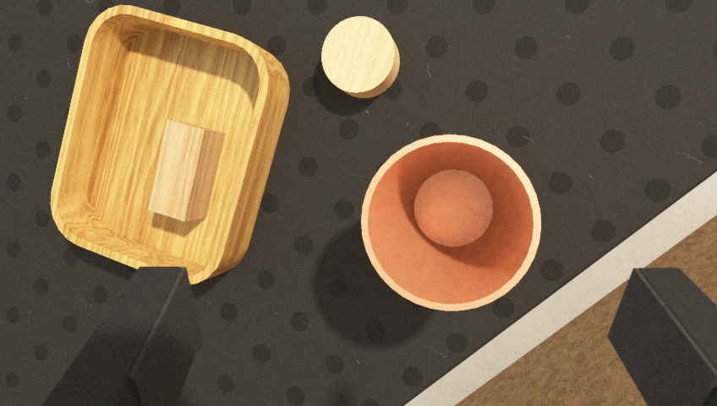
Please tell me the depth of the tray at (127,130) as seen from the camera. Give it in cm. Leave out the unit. 34.2
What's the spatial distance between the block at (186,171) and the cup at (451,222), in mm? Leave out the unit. 169
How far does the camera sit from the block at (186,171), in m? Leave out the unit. 0.305
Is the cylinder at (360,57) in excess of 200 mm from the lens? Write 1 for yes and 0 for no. 1
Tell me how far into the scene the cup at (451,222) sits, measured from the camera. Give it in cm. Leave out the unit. 29.7
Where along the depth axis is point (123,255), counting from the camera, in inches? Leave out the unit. 12.3
